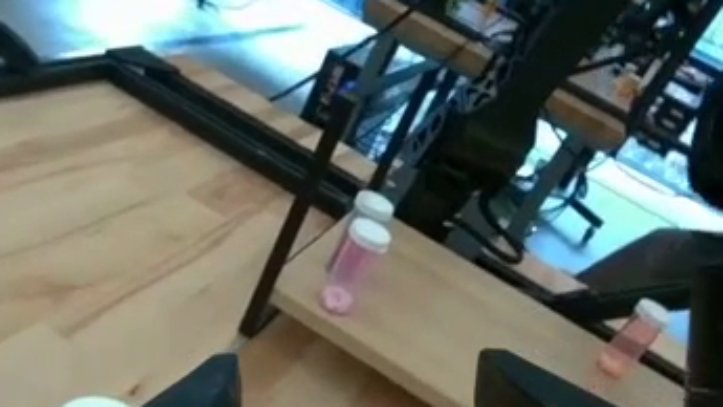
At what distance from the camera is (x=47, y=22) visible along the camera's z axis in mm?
2972

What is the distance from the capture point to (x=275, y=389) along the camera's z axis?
1.387ft

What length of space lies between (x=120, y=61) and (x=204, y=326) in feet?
1.29

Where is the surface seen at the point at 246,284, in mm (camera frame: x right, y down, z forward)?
(-88, 61, 508)

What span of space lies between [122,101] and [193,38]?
2932 mm

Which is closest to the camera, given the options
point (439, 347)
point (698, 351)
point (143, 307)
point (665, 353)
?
point (698, 351)

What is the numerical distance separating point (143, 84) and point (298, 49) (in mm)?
3422

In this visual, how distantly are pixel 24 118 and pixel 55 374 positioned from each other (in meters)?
0.30

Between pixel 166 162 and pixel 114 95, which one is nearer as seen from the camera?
pixel 166 162

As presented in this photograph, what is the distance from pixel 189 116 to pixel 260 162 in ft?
0.30

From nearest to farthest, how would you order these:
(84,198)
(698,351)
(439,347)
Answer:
(698,351) < (439,347) < (84,198)

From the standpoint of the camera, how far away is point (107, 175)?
550 mm

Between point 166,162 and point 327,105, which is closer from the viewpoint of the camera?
point 166,162

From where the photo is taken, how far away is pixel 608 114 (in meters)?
1.83

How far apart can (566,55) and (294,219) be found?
25.9cm

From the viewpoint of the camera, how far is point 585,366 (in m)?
0.53

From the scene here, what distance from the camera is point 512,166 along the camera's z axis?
60.1cm

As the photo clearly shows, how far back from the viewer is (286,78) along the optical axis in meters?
3.51

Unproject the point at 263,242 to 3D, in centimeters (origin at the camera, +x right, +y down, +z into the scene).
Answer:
(-8.4, 3.3, 57.0)

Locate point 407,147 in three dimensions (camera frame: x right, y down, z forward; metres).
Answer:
(0.042, -0.052, 0.663)

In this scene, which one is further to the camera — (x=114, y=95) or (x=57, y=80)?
(x=114, y=95)

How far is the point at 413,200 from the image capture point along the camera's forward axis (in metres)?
0.64

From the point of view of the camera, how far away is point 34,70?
1.999 ft
